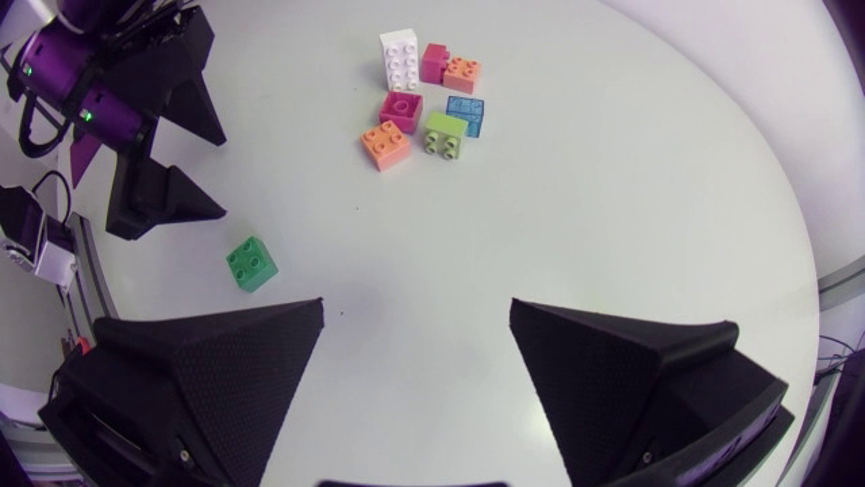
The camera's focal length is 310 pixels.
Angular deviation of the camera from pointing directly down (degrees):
18
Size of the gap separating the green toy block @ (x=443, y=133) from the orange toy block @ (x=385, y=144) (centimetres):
1.3
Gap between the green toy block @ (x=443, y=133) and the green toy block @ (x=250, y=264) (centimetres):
15.3
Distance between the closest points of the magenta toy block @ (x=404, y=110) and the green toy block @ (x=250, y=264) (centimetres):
14.2
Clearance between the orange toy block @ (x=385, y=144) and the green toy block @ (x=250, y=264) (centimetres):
11.1
